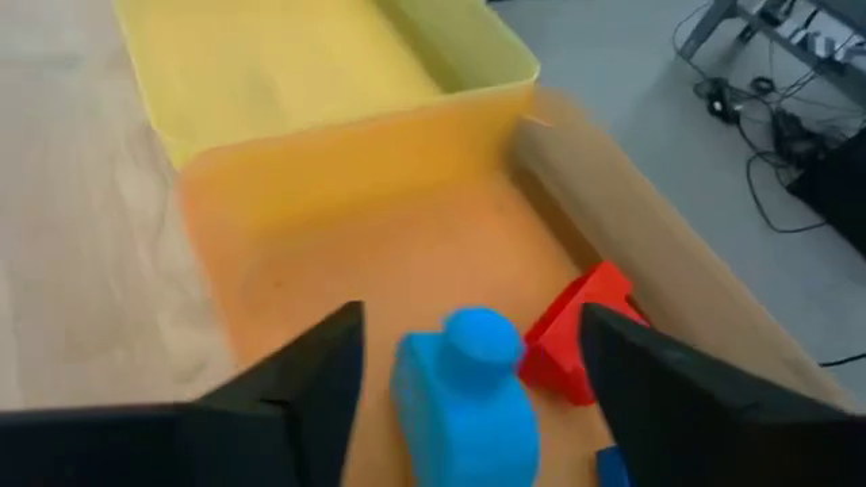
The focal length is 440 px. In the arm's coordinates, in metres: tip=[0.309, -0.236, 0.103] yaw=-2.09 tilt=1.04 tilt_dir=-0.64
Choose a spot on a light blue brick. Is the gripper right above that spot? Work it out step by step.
Light blue brick: pixel (466, 386)
Going straight down, the gripper lands at: (431, 396)
Error right in the picture ≈ 0.010 m
Error up in the picture ≈ 0.002 m
Picture right, in the arm's axes = (cos(yaw), sin(yaw)) = (cos(-2.09), sin(-2.09)) = (-0.496, -0.868)
Picture up, in the arm's axes = (-sin(yaw), cos(yaw)) = (0.868, -0.496)
Move = error right × picture right + error up × picture up = 0.010 × (-0.496, -0.868) + 0.002 × (0.868, -0.496) = (-0.003, -0.010) m
Target = tip + move = (0.309, -0.236) + (-0.003, -0.010) = (0.306, -0.246) m
Length of the move = √((-0.003)² + (-0.010)²) = 0.010 m
Lined up (within 0.02 m)? 0.010 < 0.02, so yes
